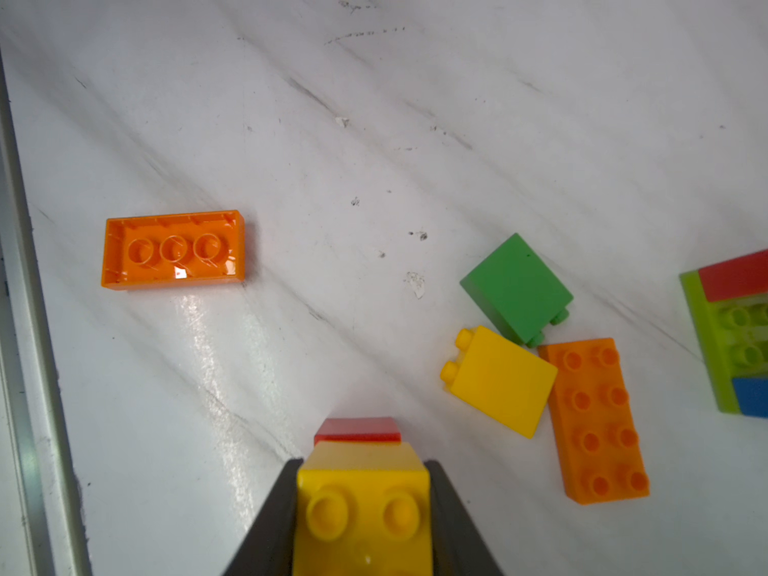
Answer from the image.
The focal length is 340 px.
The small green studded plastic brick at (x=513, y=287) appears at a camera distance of sixteen centimetres.
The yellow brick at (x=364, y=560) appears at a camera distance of seven centimetres.
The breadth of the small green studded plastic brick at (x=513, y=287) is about four centimetres.
